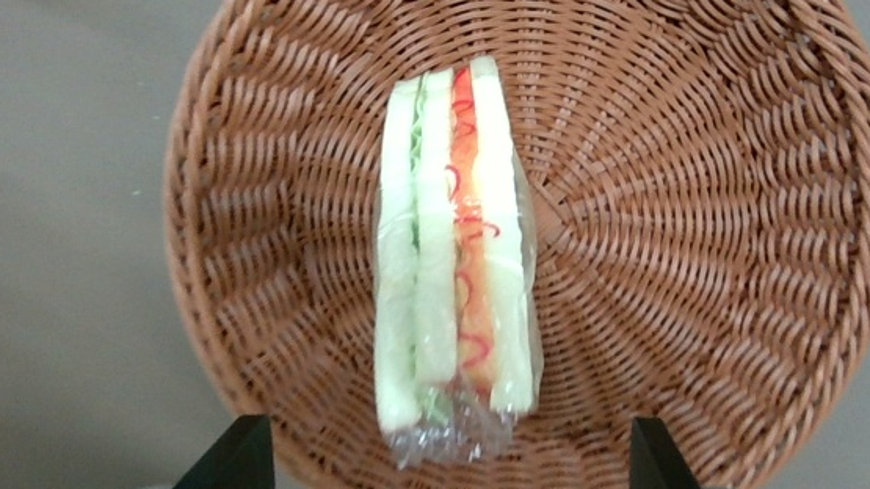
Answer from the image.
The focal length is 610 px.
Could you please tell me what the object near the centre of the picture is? It is a sandwich wrapped in clear plastic.
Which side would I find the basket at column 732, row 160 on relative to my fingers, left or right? right
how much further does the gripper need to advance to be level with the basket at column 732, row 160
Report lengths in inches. 5 inches
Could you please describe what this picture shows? A plastic-wrapped sandwich with white bread and green and orange-red fillings lies in a round brown woven basket on a grey surface, with two dark gripper tips visible at the bottom edge.
